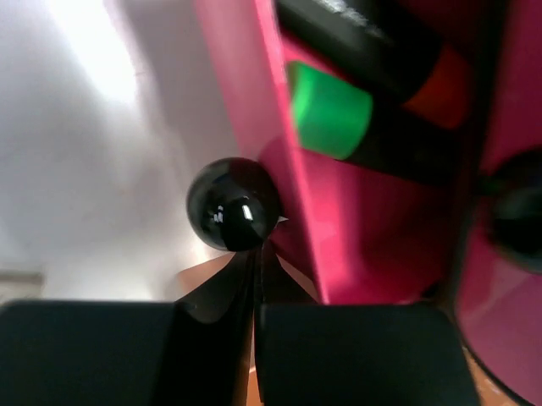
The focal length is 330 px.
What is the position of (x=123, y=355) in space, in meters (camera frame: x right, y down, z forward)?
(-0.014, 0.014, 0.031)

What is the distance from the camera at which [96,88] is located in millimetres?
152

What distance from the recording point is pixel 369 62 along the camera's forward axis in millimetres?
106

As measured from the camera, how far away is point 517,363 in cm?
12.3

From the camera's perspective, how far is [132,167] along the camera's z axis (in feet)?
0.57

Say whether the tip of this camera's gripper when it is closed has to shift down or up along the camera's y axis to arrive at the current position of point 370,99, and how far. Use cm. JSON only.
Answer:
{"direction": "up", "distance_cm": 5.3}

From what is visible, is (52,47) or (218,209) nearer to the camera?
(218,209)

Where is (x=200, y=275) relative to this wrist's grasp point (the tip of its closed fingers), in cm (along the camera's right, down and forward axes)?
(-3.9, 2.7, 6.5)

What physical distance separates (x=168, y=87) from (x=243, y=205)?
0.10 meters

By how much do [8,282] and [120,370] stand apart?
181 millimetres

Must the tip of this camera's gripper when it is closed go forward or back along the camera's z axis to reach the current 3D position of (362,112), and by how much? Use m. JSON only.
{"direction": "back", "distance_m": 0.040}

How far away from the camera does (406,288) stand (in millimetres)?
170

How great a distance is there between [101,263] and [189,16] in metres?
0.14

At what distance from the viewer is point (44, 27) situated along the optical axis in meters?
0.14

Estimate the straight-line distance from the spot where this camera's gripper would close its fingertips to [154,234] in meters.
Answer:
0.08

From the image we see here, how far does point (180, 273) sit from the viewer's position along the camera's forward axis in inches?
8.53

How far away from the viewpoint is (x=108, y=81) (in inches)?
6.03

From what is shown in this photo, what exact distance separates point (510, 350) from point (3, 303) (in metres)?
0.23

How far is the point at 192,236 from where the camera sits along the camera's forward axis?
210 mm

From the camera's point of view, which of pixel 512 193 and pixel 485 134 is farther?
pixel 485 134

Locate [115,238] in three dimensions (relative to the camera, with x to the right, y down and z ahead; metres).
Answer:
(-0.089, 0.017, 0.188)

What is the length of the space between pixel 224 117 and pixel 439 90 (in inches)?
4.36

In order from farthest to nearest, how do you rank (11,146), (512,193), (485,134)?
(11,146) → (485,134) → (512,193)

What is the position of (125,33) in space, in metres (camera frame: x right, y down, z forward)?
(-0.066, -0.079, 0.148)

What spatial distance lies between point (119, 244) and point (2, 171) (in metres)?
0.07

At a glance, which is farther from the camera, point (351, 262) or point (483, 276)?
point (351, 262)

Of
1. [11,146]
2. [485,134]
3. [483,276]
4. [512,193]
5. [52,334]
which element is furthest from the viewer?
[11,146]
